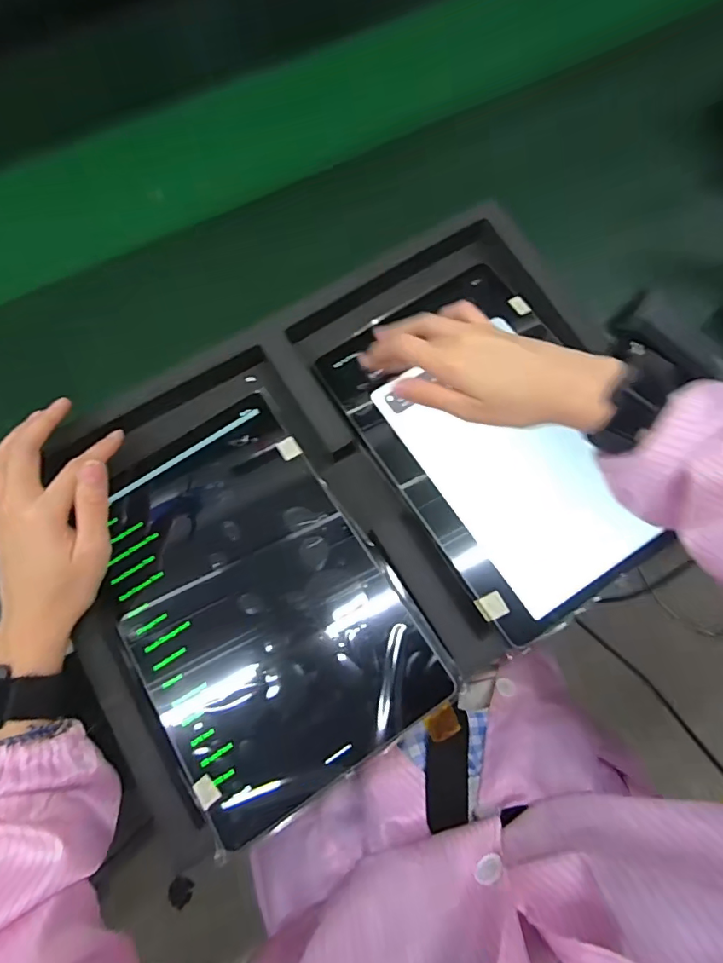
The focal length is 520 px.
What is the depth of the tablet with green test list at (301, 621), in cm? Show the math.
Edge pixels: (137, 474), (342, 774)
Physical size ≈ 24.4 cm
Apparent size = √((342 − 137)² + (774 − 474)²) = 363 px
Distance from the camera = focal length × physical size / apparent size = 520 × 24.4 / 363 = 35.0 cm
